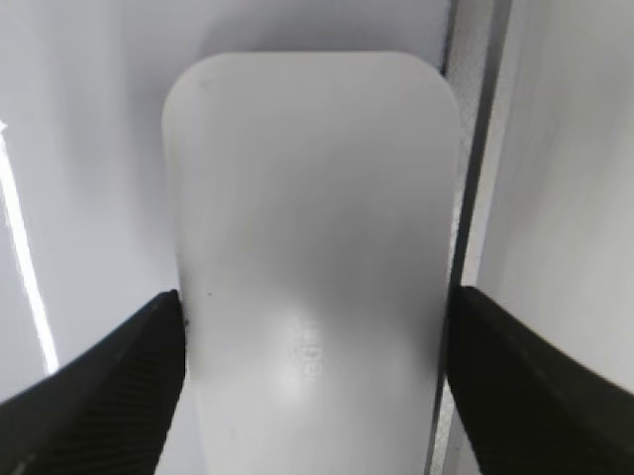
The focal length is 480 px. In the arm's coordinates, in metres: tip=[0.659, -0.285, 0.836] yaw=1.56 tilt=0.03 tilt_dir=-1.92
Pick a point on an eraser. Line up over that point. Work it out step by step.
Eraser: at (312, 248)
Where the gripper would land: (314, 321)
Offset right in the image ≈ -0.001 m
Offset up in the image ≈ 0.024 m
Image right, in the arm's axes = (cos(yaw), sin(yaw)) = (cos(1.56), sin(1.56)) = (0.011, 1.000)
Image up, in the arm's axes = (-sin(yaw), cos(yaw)) = (-1.000, 0.011)
Move = offset right * image right + offset up * image up = -0.001 * (0.011, 1.000) + 0.024 * (-1.000, 0.011) = (-0.024, -0.001) m
Goal = tip + move = (0.659, -0.285) + (-0.024, -0.001) = (0.635, -0.286) m
Distance to move = sqrt((-0.024)^2 + (-0.001)^2) = 0.024 m
Lined up already (within 0.02 m)? 0.024 >= 0.02, so no
